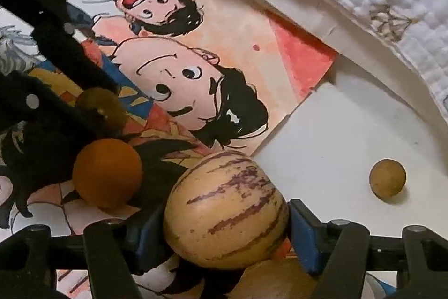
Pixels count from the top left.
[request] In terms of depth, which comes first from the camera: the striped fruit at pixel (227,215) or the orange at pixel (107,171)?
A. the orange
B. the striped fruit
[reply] B
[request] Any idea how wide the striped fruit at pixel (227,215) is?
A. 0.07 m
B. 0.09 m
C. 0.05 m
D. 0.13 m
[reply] C
